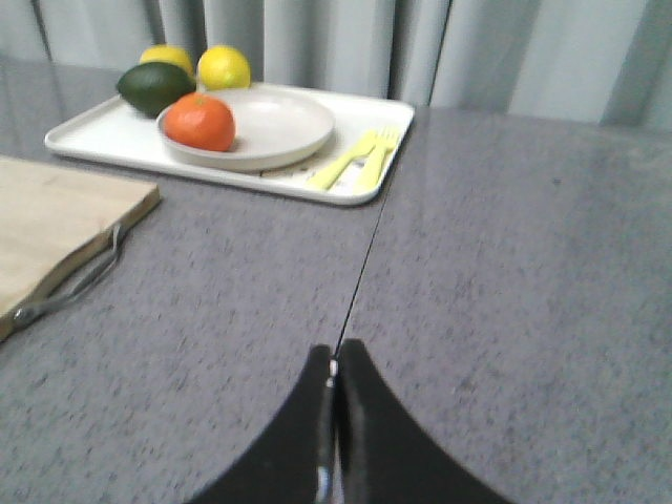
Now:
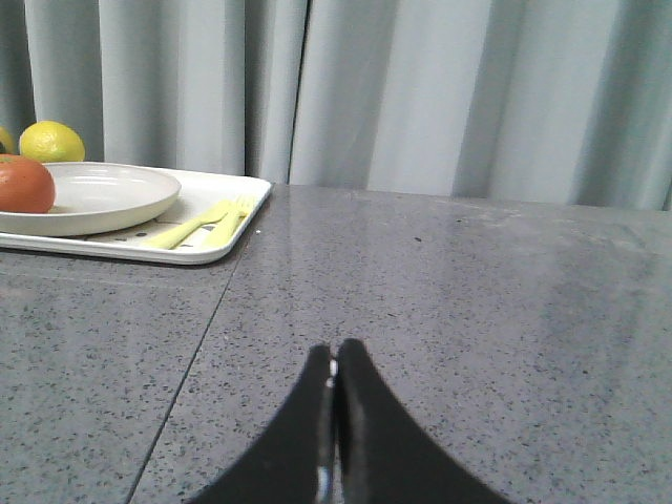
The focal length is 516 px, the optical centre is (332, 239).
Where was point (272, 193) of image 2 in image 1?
[414, 119]
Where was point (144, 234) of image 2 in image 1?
[306, 169]
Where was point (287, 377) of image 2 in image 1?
[425, 325]
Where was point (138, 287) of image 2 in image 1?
[305, 225]
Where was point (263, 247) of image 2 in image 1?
[406, 185]
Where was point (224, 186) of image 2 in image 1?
[369, 110]
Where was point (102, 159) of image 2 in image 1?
[262, 76]
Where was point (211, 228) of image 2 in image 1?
[361, 165]
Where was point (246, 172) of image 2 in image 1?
[390, 88]
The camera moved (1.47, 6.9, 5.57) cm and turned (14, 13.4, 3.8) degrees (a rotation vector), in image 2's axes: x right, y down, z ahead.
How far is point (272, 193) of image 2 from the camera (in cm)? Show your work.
Match in image 1: (414, 119)
Lens distortion: small
Without the rotation = (414, 119) rotated by (-14, -13.4, -3.8) degrees = (288, 247)
Shift in y = 247 - 193 = 54 px
Pixels from centre = 247 - 239 = 8 px
Depth = (focal length * move down - pixels from centre * move ahead) / shift = (516 * 6.9 - 8 * 5.57) / 54 = (3560.4 - 44.56) / 54 = 3515.84 / 54 = 65.1 cm
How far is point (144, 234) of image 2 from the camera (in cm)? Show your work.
Match in image 1: (306, 169)
Lens distortion: small
Without the rotation = (306, 169) rotated by (-14, -13.4, -3.8) degrees = (180, 302)
Shift in y = 302 - 234 = 68 px
Pixels from centre = 302 - 239 = 63 px
Depth = (focal length * move down - pixels from centre * move ahead) / shift = (516 * 6.9 - 63 * 5.57) / 68 = (3560.4 - 350.91) / 68 = 3209.49 / 68 = 47.2 cm
